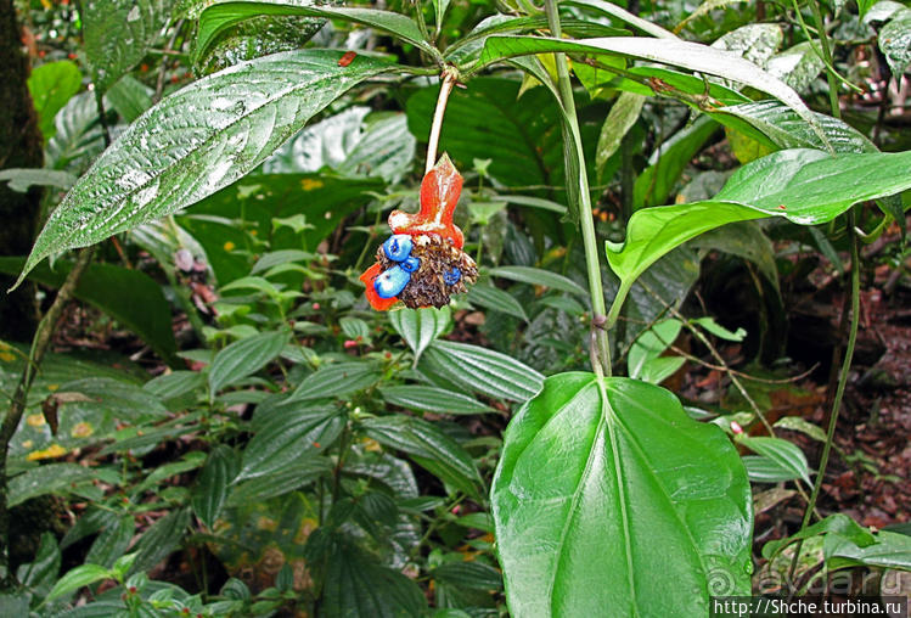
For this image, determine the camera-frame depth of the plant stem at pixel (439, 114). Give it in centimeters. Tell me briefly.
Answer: I'd estimate 35.2 cm.
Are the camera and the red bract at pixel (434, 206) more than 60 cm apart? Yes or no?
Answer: No
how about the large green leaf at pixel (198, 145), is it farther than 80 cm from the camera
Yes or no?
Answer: No
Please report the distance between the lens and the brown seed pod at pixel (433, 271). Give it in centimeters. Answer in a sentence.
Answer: The brown seed pod at pixel (433, 271) sits about 37.7 cm away.
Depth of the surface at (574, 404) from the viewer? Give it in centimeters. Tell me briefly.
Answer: Looks like 34.7 cm.
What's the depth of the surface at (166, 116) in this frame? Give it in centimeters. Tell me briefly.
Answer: About 34.3 cm.
